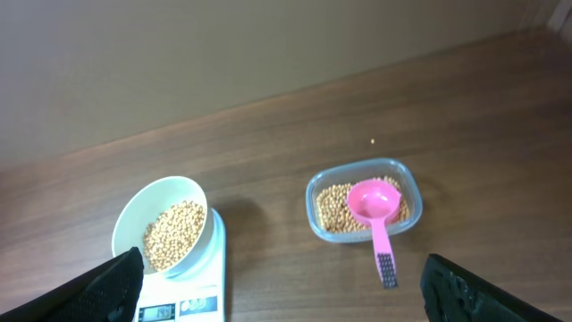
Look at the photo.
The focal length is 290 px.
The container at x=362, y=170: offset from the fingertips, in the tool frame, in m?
You'd move 0.124 meters to the right, 0.135 meters down and 0.343 meters forward.
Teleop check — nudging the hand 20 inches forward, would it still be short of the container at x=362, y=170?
no
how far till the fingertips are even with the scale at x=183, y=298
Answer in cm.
25.8 centimeters more.
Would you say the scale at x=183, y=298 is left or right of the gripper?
Left, as far as I can tell.
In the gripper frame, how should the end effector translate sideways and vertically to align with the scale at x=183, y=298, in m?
In the end effector's frame, pointing the fingers straight at the scale at x=183, y=298 calls for a shift of 0.162 meters to the left and 0.324 meters down.
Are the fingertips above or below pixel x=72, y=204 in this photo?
In the photo, the fingertips are below pixel x=72, y=204.
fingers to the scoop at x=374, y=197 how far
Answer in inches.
About 14.4 inches from the scoop at x=374, y=197.
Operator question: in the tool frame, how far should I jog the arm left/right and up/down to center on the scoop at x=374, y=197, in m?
The sideways and vertical offset from the gripper's axis to the scoop at x=374, y=197 is 0.134 meters to the right and 0.158 meters down.
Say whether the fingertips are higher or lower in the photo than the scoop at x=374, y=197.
In the photo, the fingertips appear lower than the scoop at x=374, y=197.
